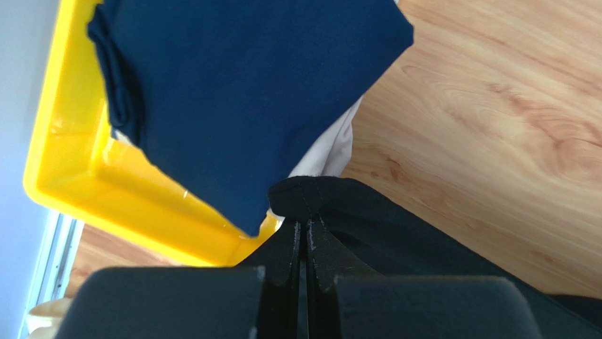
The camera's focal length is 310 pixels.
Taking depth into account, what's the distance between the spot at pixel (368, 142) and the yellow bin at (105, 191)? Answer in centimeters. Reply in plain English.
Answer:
The distance separating the spot at pixel (368, 142) and the yellow bin at (105, 191) is roughly 27.5cm.
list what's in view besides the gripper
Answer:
A yellow bin with navy and white cloth in it, a dark cloth at the gripper, a light brown surface and part of a cream object at the lower left.
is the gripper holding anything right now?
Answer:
Yes, it is.
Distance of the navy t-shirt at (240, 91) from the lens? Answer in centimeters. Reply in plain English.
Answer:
Looking through the camera, the navy t-shirt at (240, 91) is about 21.9cm away.
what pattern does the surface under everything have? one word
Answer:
Woodgrain
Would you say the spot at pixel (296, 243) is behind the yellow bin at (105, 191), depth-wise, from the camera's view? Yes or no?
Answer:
no
